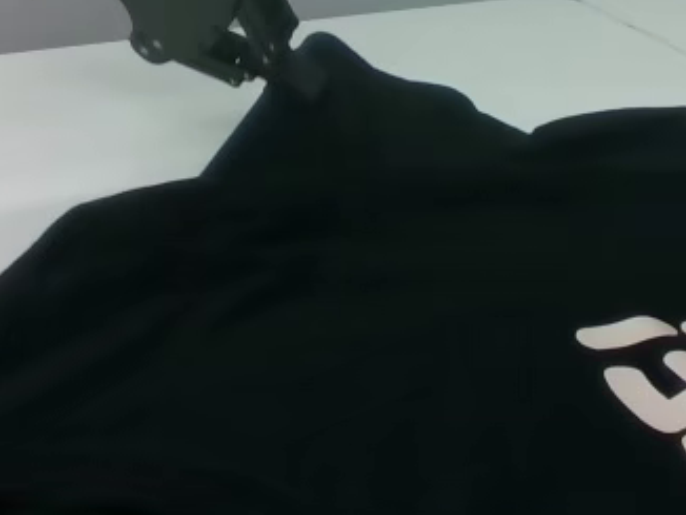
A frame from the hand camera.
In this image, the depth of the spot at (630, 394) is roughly 40 cm.
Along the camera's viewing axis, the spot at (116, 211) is 52 cm out.
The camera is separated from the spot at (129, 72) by 69 cm.
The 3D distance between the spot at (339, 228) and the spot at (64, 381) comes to 13 cm.
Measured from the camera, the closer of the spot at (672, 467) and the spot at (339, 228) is the spot at (672, 467).
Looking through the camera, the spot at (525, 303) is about 45 cm away.
